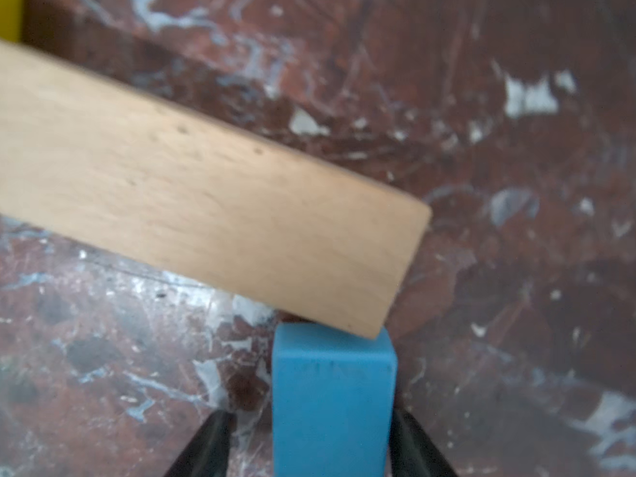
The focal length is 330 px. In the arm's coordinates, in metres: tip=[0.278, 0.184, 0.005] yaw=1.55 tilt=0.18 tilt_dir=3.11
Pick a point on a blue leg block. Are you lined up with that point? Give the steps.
Blue leg block: at (333, 399)
Spot straight below the gripper: (309, 423)
Offset right in the picture: about 0.006 m
Offset up in the picture: about 0.018 m
Picture right, in the arm's axes = (cos(yaw), sin(yaw)) = (cos(1.55), sin(1.55)) = (0.021, 1.000)
Picture up, in the arm's axes = (-sin(yaw), cos(yaw)) = (-1.000, 0.021)
Move = offset right * picture right + offset up * picture up = 0.006 * (0.021, 1.000) + 0.018 * (-1.000, 0.021) = (-0.018, 0.006) m
Target = tip + move = (0.278, 0.184) + (-0.018, 0.006) = (0.260, 0.190) m
Length of the move = sqrt((-0.018)^2 + 0.006^2) = 0.019 m
Lined up (within 0.02 m)? 0.019 < 0.02, so yes
